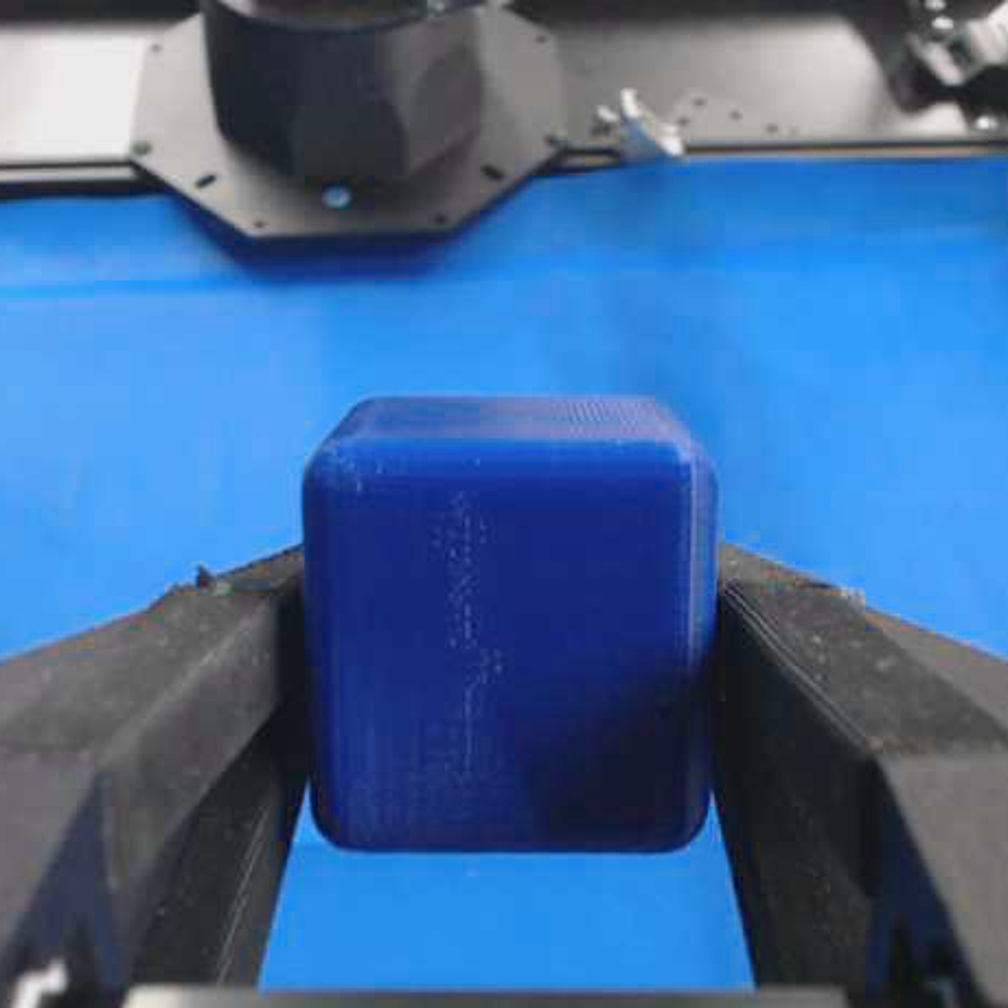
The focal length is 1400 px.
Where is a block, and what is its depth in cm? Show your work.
Pixel: (513, 619)
Endpoints: (305, 624), (713, 624)
Apparent size = 713 - 305 = 408 px
True size ≈ 3.5 cm
Depth = focal length * true size / apparent size = 1400 * 3.5 / 408 = 12.0 cm
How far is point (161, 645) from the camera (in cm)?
11.9
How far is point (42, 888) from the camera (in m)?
0.086
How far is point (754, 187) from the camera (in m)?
0.635
